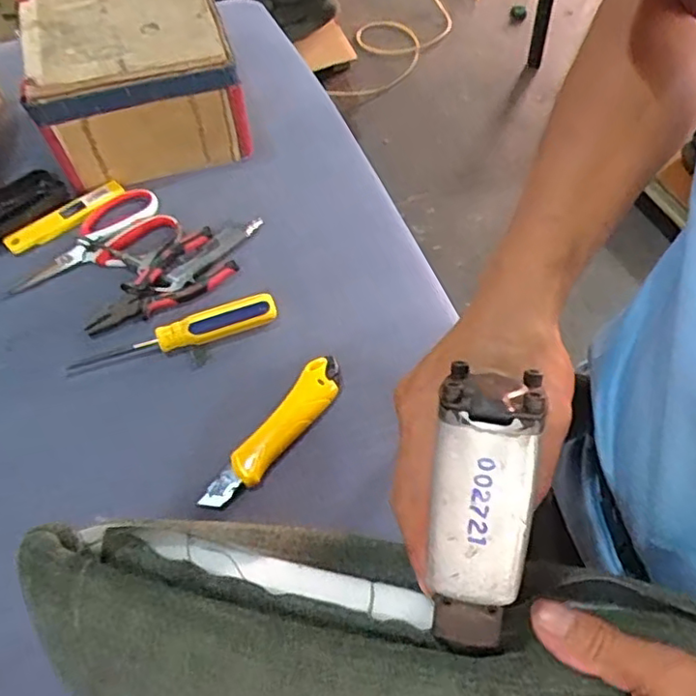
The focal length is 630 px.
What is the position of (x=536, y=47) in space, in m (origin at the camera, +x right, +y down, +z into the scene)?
(0.622, -0.987, 2.012)

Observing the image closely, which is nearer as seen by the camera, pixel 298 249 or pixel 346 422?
pixel 346 422

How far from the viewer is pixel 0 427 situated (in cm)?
58.7

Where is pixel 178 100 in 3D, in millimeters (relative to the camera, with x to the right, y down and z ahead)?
(-183, -269, 687)

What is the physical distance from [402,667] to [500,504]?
97 mm

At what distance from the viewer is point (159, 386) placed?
603 mm

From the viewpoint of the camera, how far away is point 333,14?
201.2 cm

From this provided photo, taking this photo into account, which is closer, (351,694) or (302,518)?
(351,694)

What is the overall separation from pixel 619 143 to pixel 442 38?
2154 millimetres

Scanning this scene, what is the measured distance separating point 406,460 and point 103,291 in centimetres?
47.0

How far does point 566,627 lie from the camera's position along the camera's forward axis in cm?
27.4

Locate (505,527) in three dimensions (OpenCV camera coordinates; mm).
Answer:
(62, 71, 243)

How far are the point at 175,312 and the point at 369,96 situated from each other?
160.1 centimetres

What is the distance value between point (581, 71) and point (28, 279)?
57.7 cm

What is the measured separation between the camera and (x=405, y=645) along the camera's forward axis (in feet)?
0.94

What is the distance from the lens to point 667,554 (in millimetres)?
317

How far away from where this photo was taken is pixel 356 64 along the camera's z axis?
208.5cm

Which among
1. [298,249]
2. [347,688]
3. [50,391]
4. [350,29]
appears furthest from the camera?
[350,29]

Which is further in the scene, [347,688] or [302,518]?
[302,518]

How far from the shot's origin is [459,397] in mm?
237

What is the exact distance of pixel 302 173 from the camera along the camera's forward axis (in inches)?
30.08

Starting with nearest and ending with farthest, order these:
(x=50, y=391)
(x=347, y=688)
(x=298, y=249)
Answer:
1. (x=347, y=688)
2. (x=50, y=391)
3. (x=298, y=249)

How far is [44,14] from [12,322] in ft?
1.22
